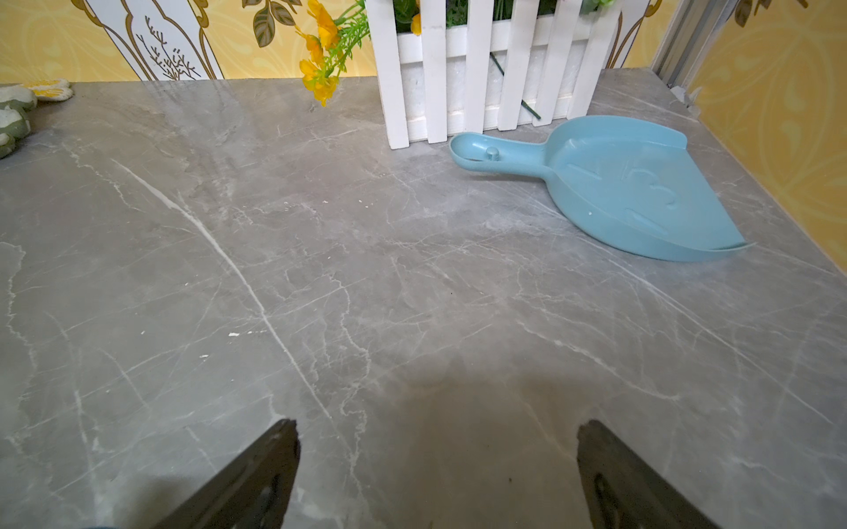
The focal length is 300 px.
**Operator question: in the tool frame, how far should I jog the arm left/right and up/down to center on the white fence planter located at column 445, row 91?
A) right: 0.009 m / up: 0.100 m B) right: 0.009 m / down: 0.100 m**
A

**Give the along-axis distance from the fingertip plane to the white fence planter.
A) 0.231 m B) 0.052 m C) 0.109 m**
A

